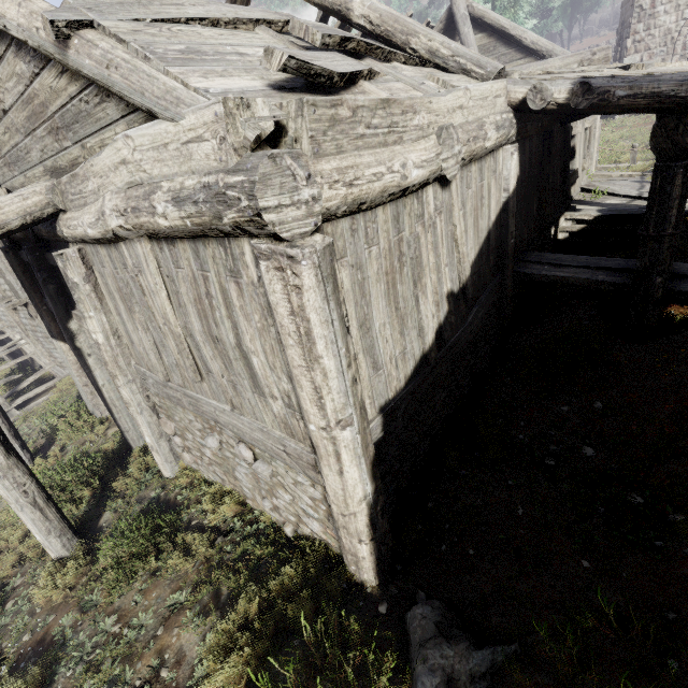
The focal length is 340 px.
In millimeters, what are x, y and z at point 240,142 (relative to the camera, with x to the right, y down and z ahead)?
(-701, -1363, 2326)

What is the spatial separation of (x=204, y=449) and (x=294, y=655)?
3.27m

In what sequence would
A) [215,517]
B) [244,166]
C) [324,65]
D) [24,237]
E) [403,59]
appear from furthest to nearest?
[24,237]
[215,517]
[403,59]
[324,65]
[244,166]

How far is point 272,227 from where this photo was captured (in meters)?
2.27

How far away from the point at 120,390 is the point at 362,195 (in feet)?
18.3

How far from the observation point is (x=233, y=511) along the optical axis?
5.45 m

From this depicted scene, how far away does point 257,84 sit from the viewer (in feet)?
9.05

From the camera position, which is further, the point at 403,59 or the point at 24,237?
the point at 24,237

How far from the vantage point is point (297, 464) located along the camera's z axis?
3.60 meters

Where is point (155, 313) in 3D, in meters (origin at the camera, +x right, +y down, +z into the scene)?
(-2.35, -0.38, 4.29)

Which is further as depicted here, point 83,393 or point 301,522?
point 83,393

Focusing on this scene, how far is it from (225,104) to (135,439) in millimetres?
8339

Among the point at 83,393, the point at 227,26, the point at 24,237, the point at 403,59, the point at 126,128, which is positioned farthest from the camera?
the point at 83,393

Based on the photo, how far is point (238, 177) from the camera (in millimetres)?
2258

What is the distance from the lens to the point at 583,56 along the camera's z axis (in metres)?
7.39

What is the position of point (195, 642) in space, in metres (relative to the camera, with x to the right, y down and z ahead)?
(-1.66, 3.32, 3.83)

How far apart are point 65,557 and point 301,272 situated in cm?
700

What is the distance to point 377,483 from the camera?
333 cm

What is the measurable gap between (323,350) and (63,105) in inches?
148

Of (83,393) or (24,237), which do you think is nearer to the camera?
(24,237)

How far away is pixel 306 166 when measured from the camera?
2.41 m

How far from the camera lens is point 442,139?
12.1 feet

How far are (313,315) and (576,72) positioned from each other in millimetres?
6385
